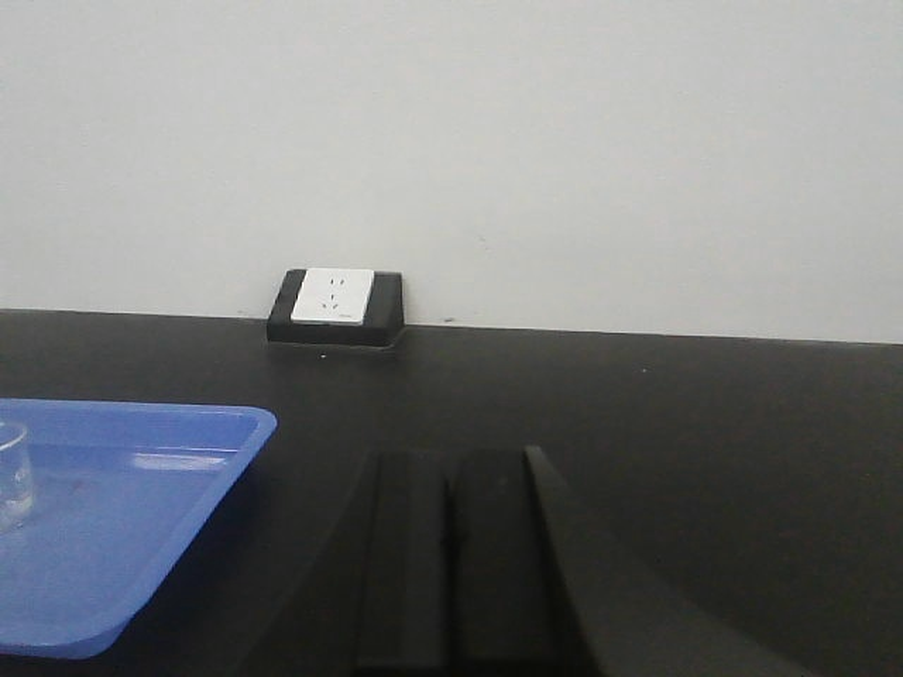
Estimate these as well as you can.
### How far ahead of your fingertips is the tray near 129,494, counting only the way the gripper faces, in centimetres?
31.6 cm

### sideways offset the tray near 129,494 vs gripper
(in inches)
8.8 in left

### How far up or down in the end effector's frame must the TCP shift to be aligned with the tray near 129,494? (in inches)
8.9 in down

